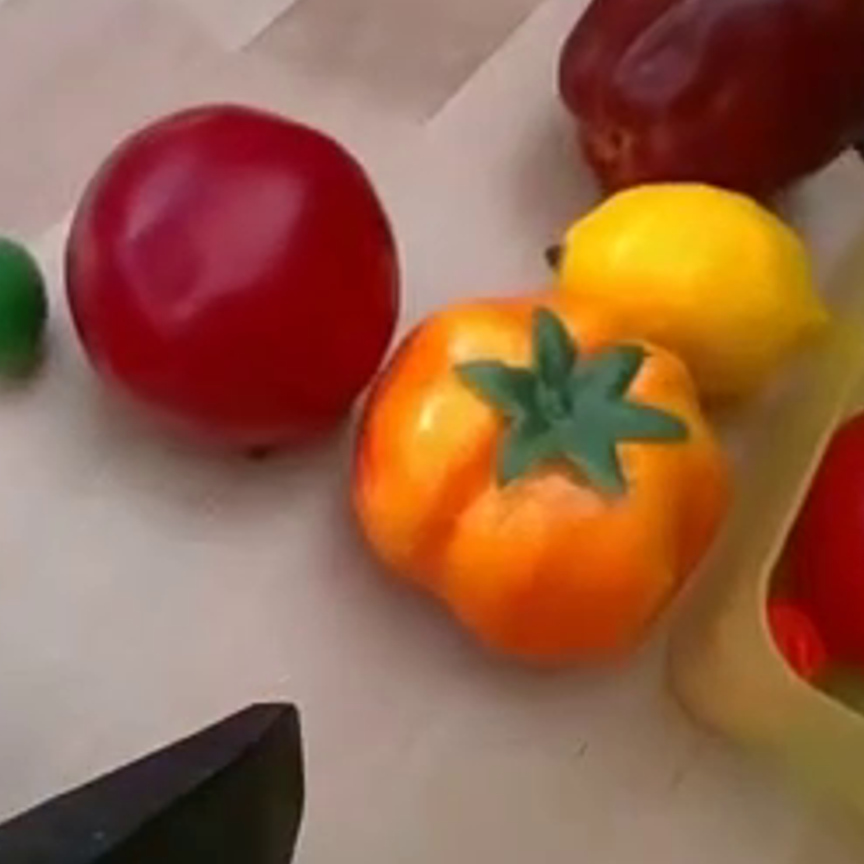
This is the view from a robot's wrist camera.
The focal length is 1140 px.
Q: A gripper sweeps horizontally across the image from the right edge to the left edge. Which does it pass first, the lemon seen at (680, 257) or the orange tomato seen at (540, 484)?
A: the lemon
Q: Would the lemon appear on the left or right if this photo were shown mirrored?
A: left
